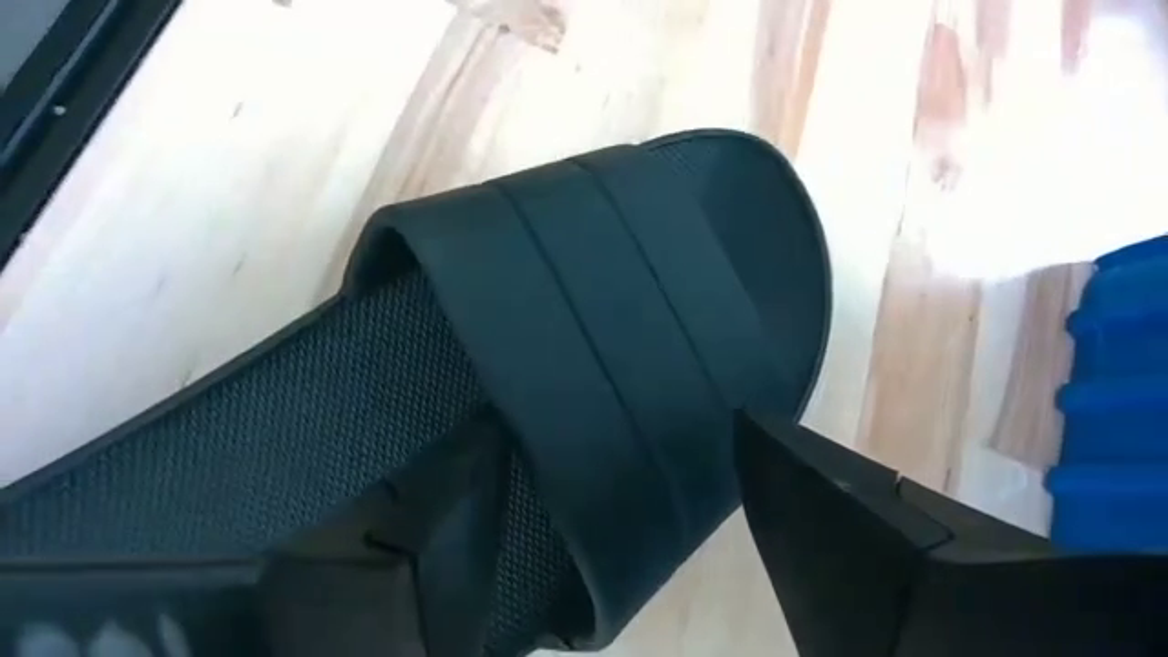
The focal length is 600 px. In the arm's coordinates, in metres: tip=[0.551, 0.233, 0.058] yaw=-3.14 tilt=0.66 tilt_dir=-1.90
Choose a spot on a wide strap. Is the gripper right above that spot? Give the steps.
Wide strap: pixel (546, 347)
Spot straight below the gripper: (639, 426)
Offset right in the picture ≈ -0.018 m
Offset up in the picture ≈ 0.013 m
Picture right, in the arm's axes = (cos(yaw), sin(yaw)) = (cos(-3.14), sin(-3.14)) = (-1.000, -0.002)
Picture up, in the arm's axes = (-sin(yaw), cos(yaw)) = (0.002, -1.000)
Move = offset right · picture right + offset up · picture up = -0.018 · (-1.000, -0.002) + 0.013 · (0.002, -1.000) = (0.018, -0.013) m
New position = tip + move = (0.551, 0.233) + (0.018, -0.013) = (0.569, 0.220) m
Distance to move = √(0.018² + (-0.013)²) = 0.022 m
Lined up (within 0.02 m)? 0.022 ≥ 0.02, so no
